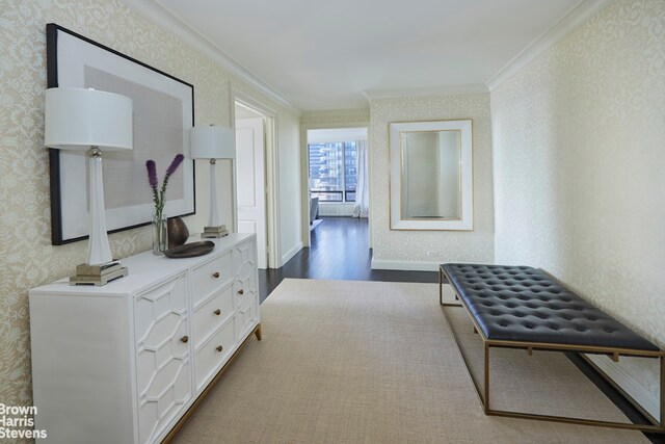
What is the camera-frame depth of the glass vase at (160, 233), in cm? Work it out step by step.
Opposite edges: (162, 215), (162, 255)
Physical span across the line of sight ≈ 23.0 cm
Apparent span = 255 - 215 = 40 px
Focal length ≈ 370 px
Depth = focal length × physical span / apparent span = 370 × 23.0 / 40 = 212.8 cm
